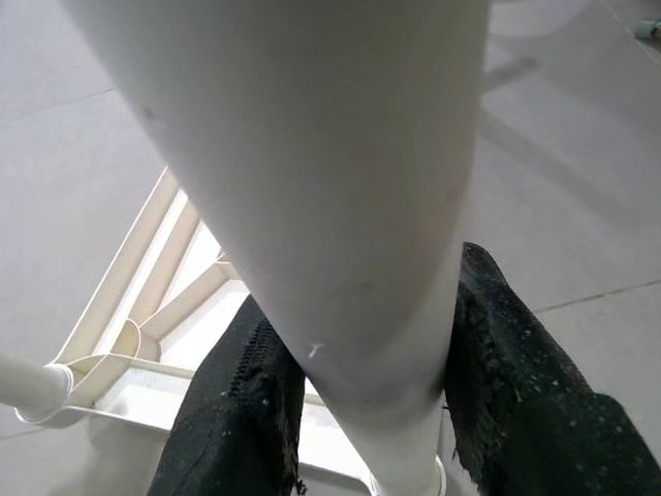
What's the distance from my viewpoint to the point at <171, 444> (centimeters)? Approximately 5.8 cm.
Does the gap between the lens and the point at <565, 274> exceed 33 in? No.
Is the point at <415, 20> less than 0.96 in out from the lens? No.
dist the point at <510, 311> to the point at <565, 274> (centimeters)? Approximately 38.2 cm.
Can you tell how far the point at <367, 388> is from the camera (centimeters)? Approximately 6.7 cm.
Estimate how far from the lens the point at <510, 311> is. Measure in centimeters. Approximately 6.6 cm.
